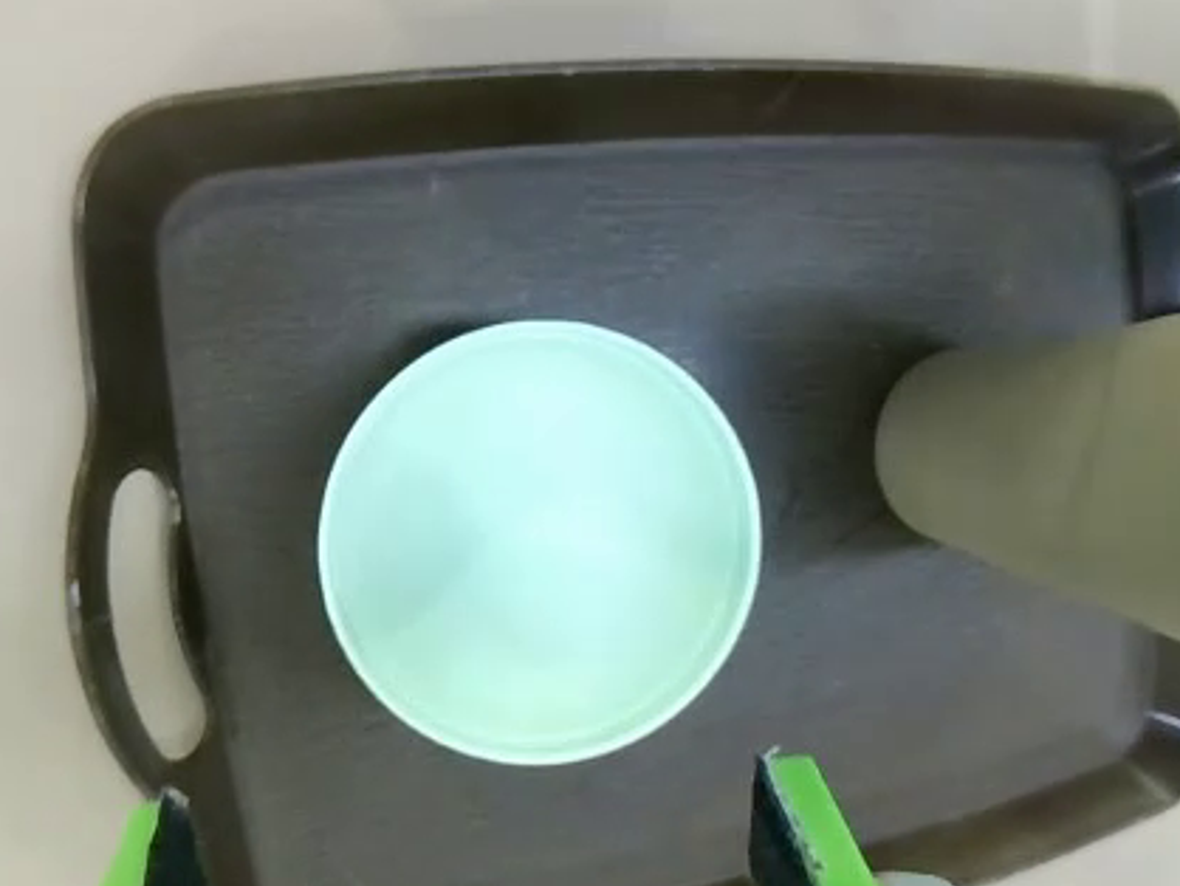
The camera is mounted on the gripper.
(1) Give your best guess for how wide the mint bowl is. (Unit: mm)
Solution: 115
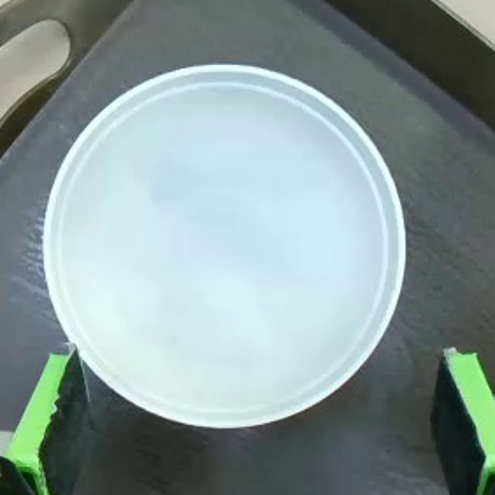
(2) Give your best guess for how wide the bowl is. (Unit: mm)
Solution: 114
